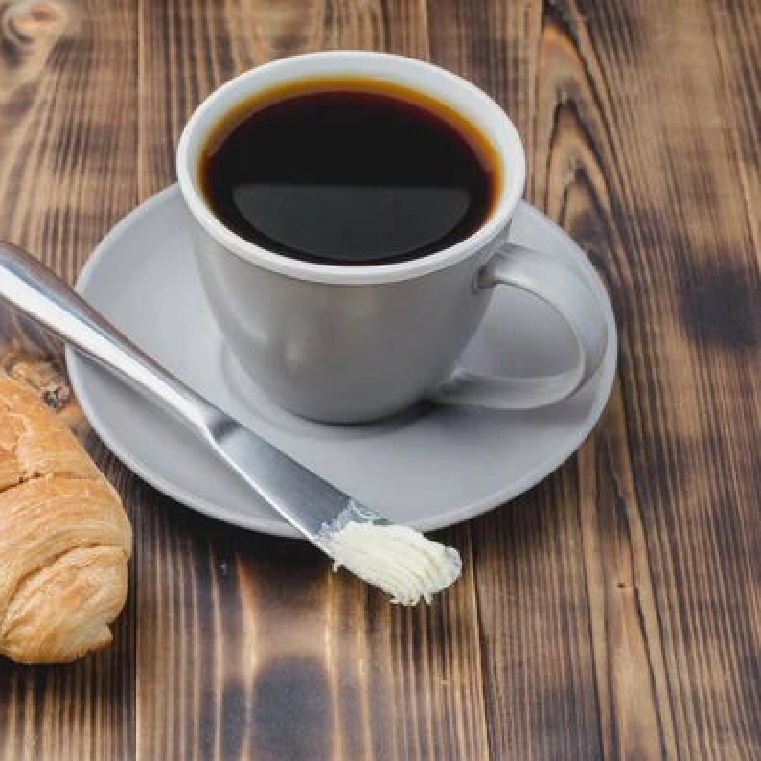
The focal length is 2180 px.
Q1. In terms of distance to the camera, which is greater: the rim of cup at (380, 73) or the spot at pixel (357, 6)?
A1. the spot at pixel (357, 6)

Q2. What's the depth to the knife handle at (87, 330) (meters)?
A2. 0.57 m

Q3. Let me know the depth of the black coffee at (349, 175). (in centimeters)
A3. 55 cm

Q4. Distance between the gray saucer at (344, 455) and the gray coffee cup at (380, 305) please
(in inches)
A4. 2 in

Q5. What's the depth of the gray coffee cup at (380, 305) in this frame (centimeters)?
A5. 52 cm

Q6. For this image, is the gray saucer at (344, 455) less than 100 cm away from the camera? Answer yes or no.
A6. yes

